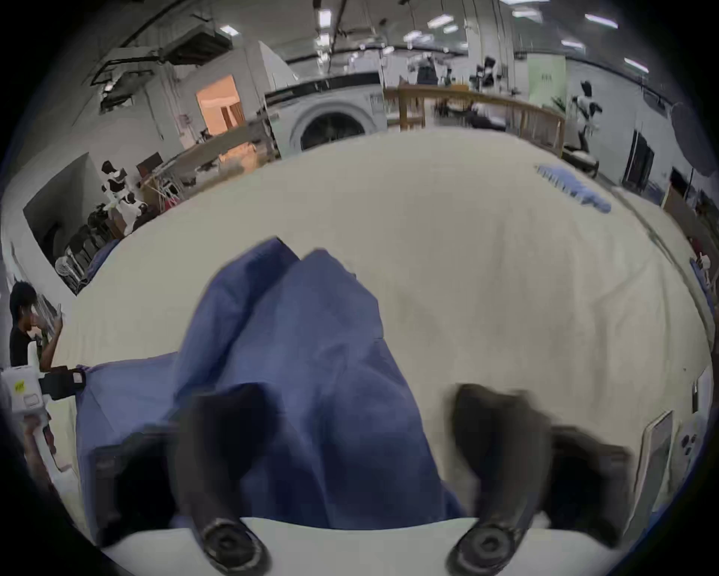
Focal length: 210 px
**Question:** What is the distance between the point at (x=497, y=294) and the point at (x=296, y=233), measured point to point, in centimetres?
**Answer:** about 21.6 centimetres

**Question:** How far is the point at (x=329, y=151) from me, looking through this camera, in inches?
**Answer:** about 19.1 inches

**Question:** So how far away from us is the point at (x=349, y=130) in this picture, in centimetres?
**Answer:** about 93.4 centimetres

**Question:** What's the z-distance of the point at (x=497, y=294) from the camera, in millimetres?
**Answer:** about 147 millimetres

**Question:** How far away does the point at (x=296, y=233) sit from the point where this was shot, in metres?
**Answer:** about 0.237 metres

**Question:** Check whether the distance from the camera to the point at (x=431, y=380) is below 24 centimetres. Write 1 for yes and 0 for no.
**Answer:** 1

